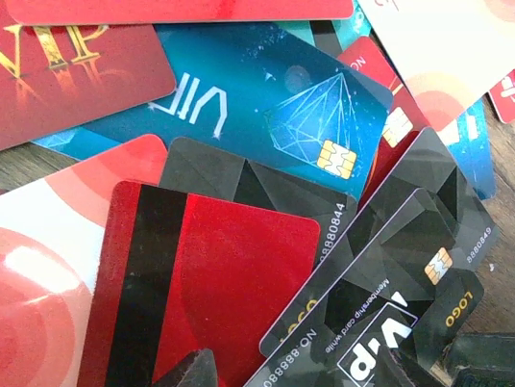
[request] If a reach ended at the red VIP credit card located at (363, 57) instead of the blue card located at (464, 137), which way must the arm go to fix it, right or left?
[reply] right
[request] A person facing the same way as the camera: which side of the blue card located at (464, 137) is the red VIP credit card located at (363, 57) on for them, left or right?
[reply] left
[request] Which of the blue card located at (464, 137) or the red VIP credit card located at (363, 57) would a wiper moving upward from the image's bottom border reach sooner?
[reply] the blue card
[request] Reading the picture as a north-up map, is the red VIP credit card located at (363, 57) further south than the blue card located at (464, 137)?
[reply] no
